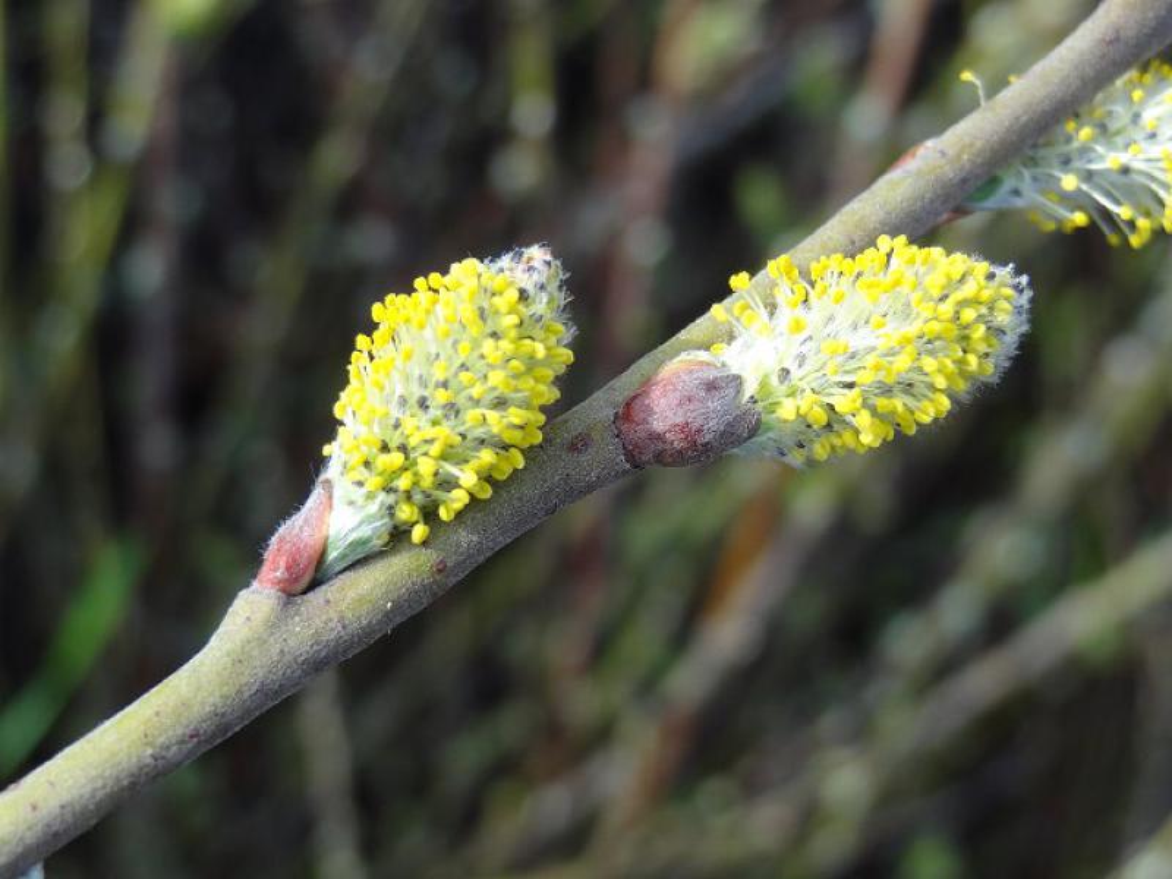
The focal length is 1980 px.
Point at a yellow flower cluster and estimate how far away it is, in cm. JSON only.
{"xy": [443, 399], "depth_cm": 11.1}
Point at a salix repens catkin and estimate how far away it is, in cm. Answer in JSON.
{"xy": [865, 345], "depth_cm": 11.5}
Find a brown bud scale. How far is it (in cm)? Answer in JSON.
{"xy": [684, 416], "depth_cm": 11.0}
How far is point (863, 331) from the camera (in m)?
0.115
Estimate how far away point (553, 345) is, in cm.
11.2
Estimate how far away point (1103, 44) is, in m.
0.122
